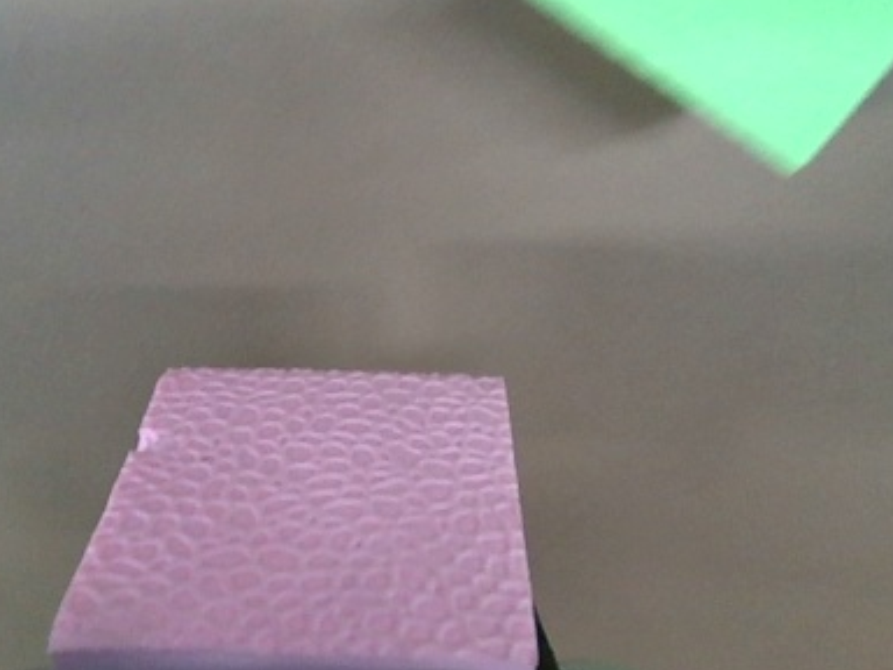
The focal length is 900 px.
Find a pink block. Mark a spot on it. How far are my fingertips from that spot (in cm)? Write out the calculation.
Where the fingertips would meet: pixel (325, 606), depth ≈ 16.4 cm
Pink block: pixel (294, 640), depth ≈ 10.9 cm
Forward = object depth − fingertip depth = 10.9 − 16.4 = -5.5 cm
Right of the fingertips ≈ 0.0 cm
Down from the fingertips ≈ -1.6 cm
Total distance = √(forward² + right² + down²) = √((-5.5)² + 0.0² + (-1.6)²) = 5.7 cm
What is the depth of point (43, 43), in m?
0.23
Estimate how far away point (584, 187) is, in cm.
22.8
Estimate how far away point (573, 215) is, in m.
0.23
